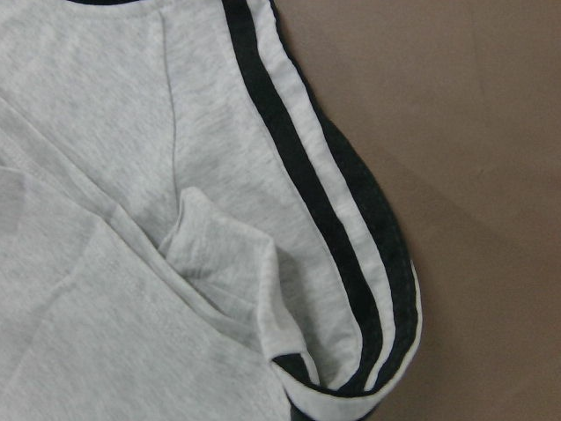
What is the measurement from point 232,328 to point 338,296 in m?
0.05

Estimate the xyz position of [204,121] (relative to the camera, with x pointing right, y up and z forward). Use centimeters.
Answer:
(-3.5, 4.1, 18.6)

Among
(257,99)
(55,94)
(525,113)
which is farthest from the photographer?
(55,94)

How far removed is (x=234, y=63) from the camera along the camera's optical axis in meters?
0.18

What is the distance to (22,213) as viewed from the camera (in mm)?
217

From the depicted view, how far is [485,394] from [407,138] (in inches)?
4.15

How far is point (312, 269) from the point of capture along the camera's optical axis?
175mm

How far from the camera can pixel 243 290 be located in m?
0.18

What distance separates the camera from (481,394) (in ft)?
0.53

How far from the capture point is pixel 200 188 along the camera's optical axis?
0.19 metres

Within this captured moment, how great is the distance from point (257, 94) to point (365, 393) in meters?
0.13

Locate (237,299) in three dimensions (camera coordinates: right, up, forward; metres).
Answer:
(-0.019, -0.040, 0.183)

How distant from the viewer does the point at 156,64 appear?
0.19 meters

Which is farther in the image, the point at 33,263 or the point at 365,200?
the point at 33,263

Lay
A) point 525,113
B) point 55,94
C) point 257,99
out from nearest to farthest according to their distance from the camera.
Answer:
1. point 525,113
2. point 257,99
3. point 55,94

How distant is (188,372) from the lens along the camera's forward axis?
0.19 metres

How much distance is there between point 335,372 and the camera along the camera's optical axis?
0.17 meters

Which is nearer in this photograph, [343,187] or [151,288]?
[343,187]

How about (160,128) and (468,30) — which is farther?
(160,128)

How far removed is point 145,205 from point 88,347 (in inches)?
3.18

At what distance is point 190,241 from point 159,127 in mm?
56

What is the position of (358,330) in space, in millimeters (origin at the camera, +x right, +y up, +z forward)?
(33, -50, 170)

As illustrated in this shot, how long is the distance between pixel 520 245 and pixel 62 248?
0.21 metres
